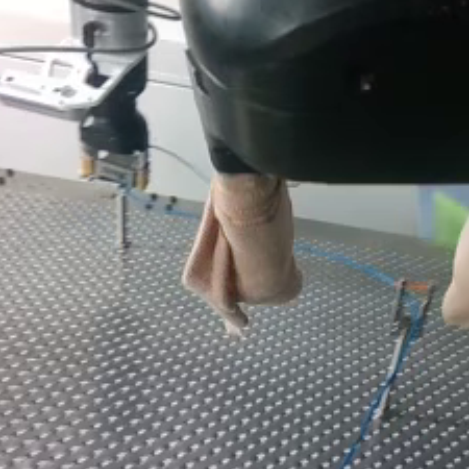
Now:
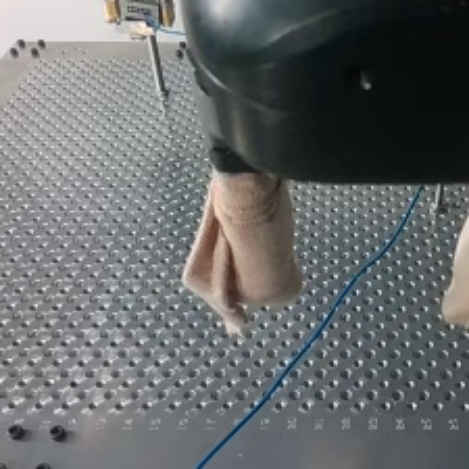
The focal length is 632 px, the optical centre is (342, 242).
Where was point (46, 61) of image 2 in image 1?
[11, 192]
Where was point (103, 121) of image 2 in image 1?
[57, 267]
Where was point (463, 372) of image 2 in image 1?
out of view
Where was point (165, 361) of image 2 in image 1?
out of view
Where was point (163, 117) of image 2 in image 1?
[118, 273]
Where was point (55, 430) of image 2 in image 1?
out of view
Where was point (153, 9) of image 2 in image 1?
[128, 173]
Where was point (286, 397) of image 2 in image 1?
out of view
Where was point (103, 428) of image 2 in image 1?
out of view
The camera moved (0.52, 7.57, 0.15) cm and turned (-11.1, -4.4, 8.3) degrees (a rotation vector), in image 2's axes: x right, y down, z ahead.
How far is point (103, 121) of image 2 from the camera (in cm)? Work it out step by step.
In image 1: (57, 267)
Lens distortion: small
With the camera's turn undone = (57, 267) rotated by (11.1, 4.4, -8.3) degrees = (110, 182)
Shift in y = 182 − 121 = 61 px
Pixels from centre = 182 − 242 = -60 px
Depth = (focal length × move down − pixels from centre × move ahead) ÷ shift = (632 × 7.57 − (-60) × 0.15) ÷ 61 = (4784.24 − (-9)) ÷ 61 = 4793.24 ÷ 61 = 78.6 cm
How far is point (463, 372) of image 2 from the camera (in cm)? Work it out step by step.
In image 1: out of view, so can't triangulate
Depth ≈ 50.6 cm
